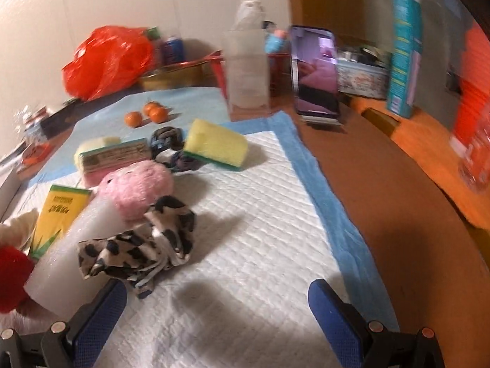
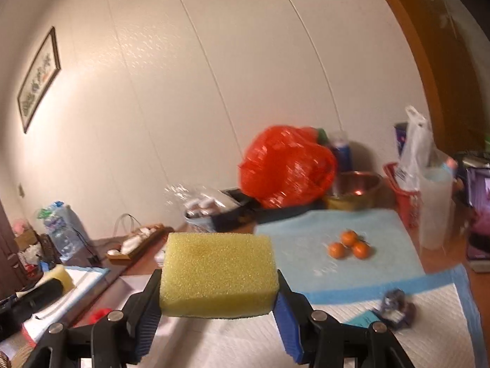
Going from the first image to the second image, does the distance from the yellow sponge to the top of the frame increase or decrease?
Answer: increase
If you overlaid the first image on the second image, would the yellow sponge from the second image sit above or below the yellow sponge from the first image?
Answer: below
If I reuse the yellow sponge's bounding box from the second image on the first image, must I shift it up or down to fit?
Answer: up
